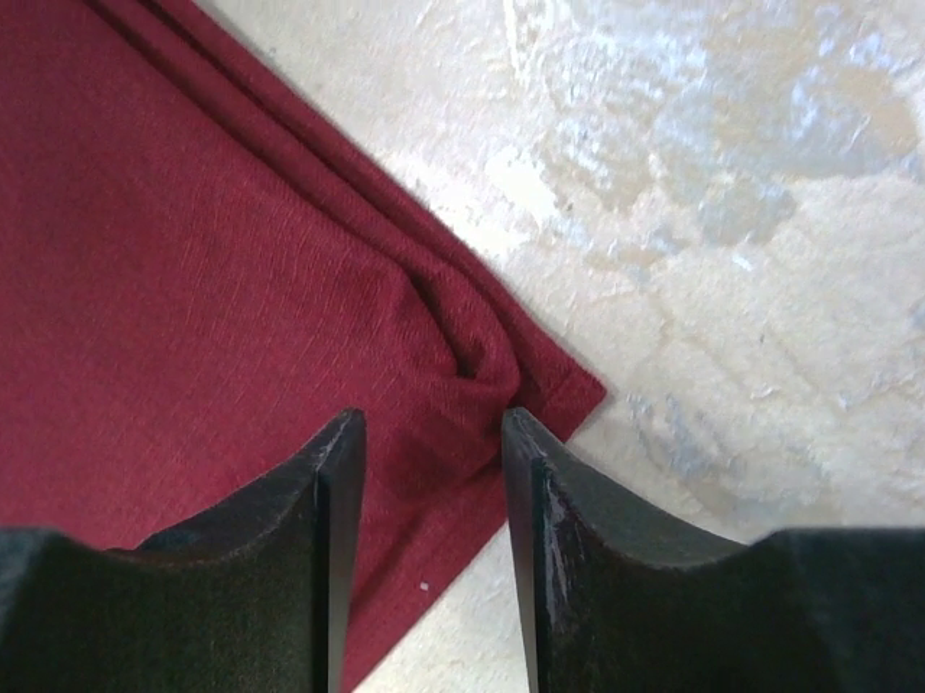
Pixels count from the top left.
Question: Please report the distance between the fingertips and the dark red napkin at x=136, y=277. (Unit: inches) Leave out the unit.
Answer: 4.5

